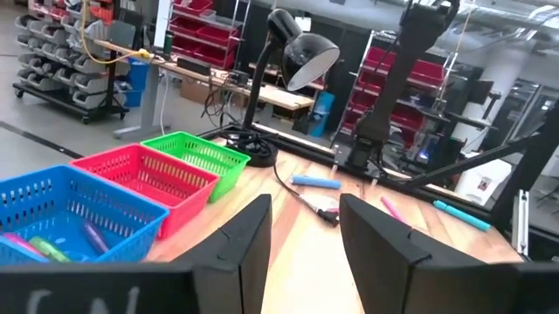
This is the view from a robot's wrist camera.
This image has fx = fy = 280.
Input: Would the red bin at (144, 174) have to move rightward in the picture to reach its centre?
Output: Yes
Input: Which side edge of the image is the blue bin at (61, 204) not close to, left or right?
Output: Right
